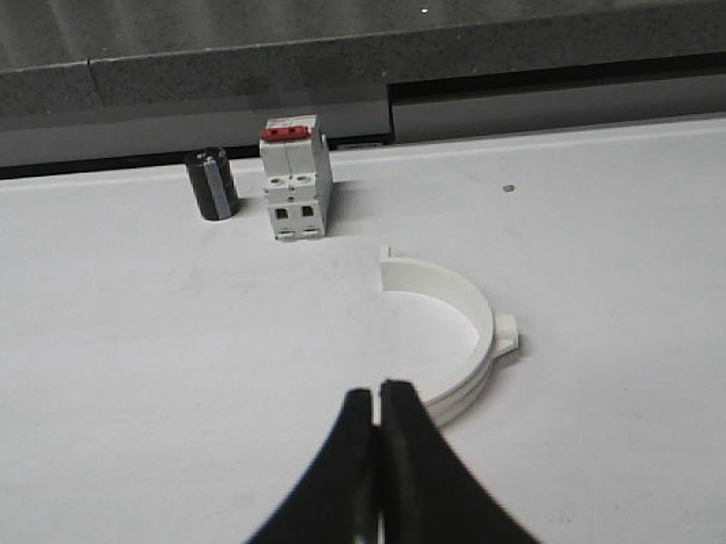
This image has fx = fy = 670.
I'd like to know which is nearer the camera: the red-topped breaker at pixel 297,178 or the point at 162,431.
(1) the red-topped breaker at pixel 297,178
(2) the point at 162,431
(2) the point at 162,431
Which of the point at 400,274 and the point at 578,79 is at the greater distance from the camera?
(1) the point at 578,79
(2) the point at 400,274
(1) the point at 578,79
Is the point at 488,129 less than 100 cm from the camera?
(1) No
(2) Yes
(2) Yes
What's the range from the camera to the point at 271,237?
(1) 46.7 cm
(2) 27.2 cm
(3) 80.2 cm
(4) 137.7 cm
(1) 46.7 cm
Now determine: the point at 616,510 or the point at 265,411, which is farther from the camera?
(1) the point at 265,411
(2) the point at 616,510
(1) the point at 265,411
